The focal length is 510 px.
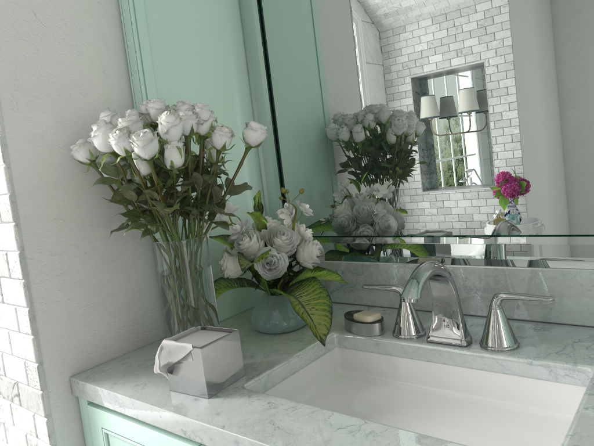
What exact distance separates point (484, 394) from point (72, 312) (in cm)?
99

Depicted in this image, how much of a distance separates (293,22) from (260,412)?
1.14 m

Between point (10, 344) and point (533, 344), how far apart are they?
1.24m

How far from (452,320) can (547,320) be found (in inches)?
9.7

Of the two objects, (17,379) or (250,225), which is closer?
(17,379)

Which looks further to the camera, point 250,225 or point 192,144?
point 250,225

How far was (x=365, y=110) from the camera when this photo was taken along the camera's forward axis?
1.47 meters

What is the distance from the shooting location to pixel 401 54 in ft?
4.53

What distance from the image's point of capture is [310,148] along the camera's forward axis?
161cm

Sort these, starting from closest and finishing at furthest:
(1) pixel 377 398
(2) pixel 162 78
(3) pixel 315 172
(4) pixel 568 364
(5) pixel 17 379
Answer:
(4) pixel 568 364, (1) pixel 377 398, (5) pixel 17 379, (2) pixel 162 78, (3) pixel 315 172

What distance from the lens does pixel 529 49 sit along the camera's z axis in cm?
118

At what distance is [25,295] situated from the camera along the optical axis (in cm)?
119

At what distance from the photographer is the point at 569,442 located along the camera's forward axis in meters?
0.75

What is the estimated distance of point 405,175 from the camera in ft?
4.67

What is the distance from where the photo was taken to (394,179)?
1.45 meters

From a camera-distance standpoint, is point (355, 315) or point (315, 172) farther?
point (315, 172)

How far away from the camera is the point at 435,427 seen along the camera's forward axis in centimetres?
104

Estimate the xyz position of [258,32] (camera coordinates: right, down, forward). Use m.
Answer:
(-0.12, -0.54, 1.66)

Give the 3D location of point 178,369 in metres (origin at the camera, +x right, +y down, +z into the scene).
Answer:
(-0.25, 0.35, 1.08)

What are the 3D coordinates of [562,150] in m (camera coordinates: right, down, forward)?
(0.60, -0.12, 1.17)

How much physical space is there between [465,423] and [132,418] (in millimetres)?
710

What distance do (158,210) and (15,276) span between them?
0.38 meters

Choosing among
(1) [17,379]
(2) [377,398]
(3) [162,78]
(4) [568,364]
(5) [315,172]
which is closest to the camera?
(4) [568,364]
